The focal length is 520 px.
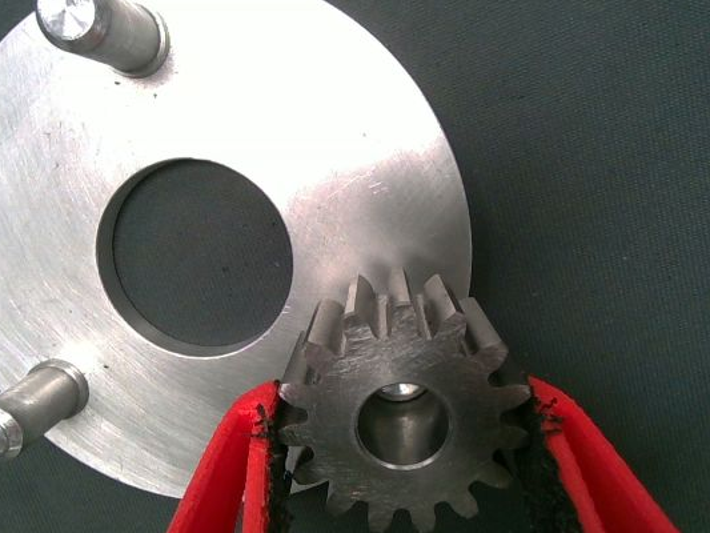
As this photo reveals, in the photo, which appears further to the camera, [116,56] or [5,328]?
[5,328]

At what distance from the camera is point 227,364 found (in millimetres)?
133

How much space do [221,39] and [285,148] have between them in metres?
0.029

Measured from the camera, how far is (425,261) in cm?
12.6

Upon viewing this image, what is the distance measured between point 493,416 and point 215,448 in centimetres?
4.3

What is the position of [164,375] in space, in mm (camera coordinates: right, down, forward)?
(-50, 29, 135)

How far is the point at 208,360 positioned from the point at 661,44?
135 mm

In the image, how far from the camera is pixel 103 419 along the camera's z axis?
13.8 cm

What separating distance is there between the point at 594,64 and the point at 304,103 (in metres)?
0.070

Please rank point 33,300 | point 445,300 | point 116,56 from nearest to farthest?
1. point 445,300
2. point 116,56
3. point 33,300

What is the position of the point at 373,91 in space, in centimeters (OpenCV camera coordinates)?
(0.4, -4.1, 12.0)

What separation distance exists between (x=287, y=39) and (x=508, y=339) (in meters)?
0.092

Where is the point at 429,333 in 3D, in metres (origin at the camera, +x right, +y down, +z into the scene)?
(0.012, 0.010, 0.080)

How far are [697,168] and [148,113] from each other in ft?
0.441

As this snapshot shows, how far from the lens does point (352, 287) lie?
9.5cm

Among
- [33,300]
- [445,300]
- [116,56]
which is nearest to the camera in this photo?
[445,300]

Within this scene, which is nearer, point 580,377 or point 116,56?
point 116,56

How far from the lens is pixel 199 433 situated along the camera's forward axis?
0.449 ft

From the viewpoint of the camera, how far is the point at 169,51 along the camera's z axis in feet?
0.393

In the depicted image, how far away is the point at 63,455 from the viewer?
15.0cm

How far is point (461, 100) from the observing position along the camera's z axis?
125mm

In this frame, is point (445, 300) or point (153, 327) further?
point (153, 327)

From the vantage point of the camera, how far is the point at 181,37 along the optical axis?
11.9 centimetres
